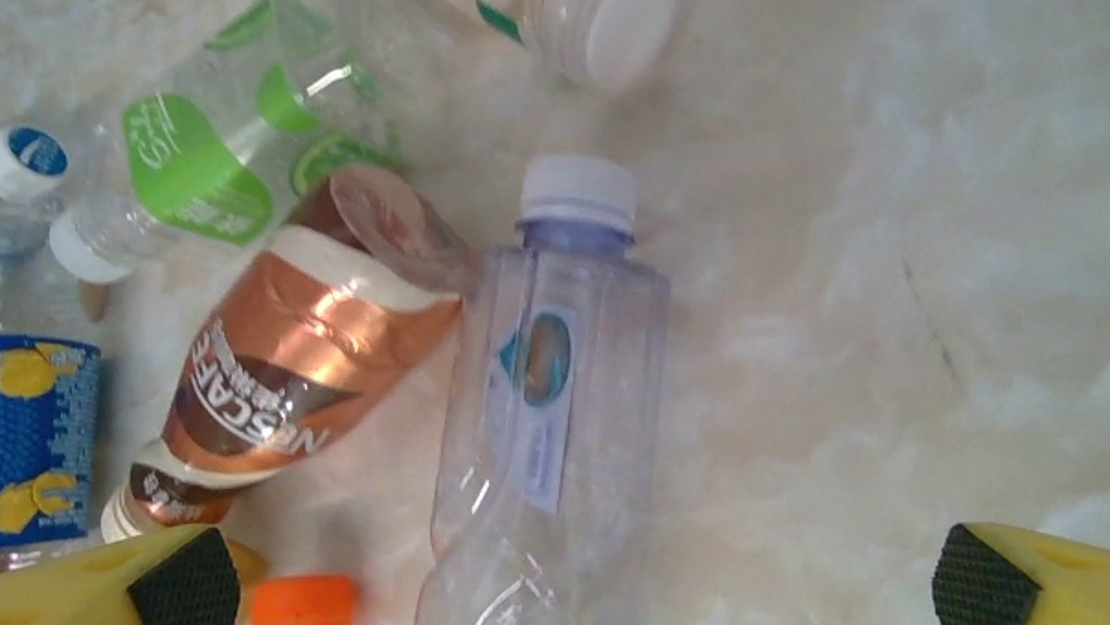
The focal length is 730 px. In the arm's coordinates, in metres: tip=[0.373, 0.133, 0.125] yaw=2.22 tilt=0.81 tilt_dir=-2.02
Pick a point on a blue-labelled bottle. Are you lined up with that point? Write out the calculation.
Blue-labelled bottle: pixel (528, 618)
Where the gripper would land, going straight down: (767, 512)
Offset right in the picture ≈ -0.050 m
Offset up in the picture ≈ -0.024 m
Picture right, in the arm's axes = (cos(yaw), sin(yaw)) = (cos(2.22), sin(2.22)) = (-0.605, 0.797)
Picture up, in the arm's axes = (-sin(yaw), cos(yaw)) = (-0.797, -0.605)
Move = offset right × picture right + offset up × picture up = -0.050 × (-0.605, 0.797) + (-0.024) × (-0.797, -0.605) = (0.049, -0.025) m
Target = tip + move = (0.373, 0.133) + (0.049, -0.025) = (0.422, 0.108) m
Length of the move = √(0.049² + (-0.025)²) = 0.055 m
Lined up (within 0.02 m)? 0.055 ≥ 0.02, so no
